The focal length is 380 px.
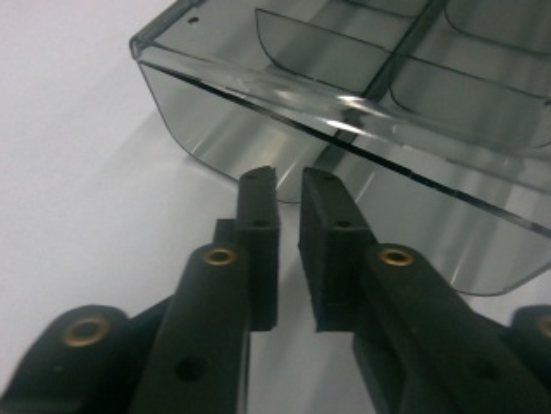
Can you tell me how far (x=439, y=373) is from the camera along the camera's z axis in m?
0.049

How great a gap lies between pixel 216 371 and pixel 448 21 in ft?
0.606

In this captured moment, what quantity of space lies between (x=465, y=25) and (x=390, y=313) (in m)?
0.162

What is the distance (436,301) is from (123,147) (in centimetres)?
13.4

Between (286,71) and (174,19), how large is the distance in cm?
6.1

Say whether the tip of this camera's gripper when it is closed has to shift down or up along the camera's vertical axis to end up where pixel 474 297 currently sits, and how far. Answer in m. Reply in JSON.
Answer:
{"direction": "down", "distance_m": 0.024}

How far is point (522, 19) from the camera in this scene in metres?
0.172

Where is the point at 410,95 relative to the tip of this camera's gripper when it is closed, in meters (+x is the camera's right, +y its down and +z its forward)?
(0.045, -0.043, 0.029)

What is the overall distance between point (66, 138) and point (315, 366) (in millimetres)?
136

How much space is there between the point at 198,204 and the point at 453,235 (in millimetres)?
85

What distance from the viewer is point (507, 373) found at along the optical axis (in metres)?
0.049

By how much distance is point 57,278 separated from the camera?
12.4cm

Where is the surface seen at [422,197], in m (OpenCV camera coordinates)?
(0.034, -0.002, 0.086)

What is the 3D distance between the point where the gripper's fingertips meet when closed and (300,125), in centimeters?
2.9

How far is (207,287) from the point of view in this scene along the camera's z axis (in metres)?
0.065

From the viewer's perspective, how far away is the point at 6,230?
13.5cm

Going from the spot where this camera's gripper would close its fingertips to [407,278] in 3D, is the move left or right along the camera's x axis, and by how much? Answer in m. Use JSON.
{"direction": "right", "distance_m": 0.018}

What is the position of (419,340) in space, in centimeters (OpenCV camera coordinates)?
(2.1, 1.9, 5.4)

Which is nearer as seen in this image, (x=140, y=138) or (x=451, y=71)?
(x=451, y=71)

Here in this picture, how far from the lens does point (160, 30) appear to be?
0.117 m

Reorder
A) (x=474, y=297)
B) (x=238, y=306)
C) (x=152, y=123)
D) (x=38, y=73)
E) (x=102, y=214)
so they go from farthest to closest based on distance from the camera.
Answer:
(x=38, y=73)
(x=152, y=123)
(x=102, y=214)
(x=474, y=297)
(x=238, y=306)

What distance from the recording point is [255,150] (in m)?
0.113

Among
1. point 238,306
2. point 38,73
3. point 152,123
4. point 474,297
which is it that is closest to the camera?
point 238,306

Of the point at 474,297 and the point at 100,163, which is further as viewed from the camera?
the point at 100,163

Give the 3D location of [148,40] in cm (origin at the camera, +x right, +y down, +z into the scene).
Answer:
(-3.9, -5.2, 11.4)

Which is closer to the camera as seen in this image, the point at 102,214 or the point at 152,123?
the point at 102,214

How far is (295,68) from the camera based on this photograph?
163mm
